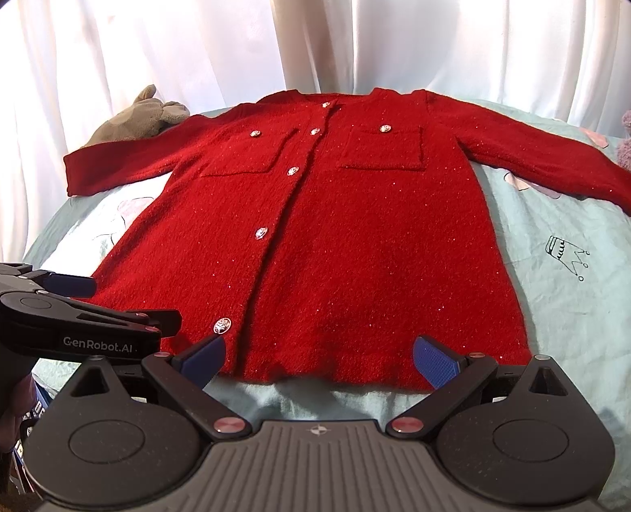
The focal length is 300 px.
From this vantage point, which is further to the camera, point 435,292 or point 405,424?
point 435,292

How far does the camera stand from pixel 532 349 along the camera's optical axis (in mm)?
191

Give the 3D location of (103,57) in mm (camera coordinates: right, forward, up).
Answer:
(-623, 578, 592)

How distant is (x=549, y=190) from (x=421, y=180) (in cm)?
18.5

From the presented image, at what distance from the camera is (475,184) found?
0.32m

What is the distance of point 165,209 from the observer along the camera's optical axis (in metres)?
0.40

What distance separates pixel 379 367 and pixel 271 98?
1.885 feet

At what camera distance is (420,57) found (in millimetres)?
499

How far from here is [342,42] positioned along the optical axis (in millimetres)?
515

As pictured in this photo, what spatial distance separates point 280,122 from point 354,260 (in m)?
0.36

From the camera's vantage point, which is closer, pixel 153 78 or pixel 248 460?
pixel 248 460

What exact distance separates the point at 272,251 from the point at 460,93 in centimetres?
55.0

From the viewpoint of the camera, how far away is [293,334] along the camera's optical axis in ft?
0.80

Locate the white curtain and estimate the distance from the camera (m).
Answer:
(315,41), 0.520 m

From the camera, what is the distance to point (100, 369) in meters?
0.07

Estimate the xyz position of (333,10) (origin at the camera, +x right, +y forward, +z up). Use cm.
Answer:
(3.5, 45.8, 49.4)

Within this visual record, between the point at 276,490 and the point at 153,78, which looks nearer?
the point at 276,490

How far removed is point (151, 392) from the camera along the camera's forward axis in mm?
76
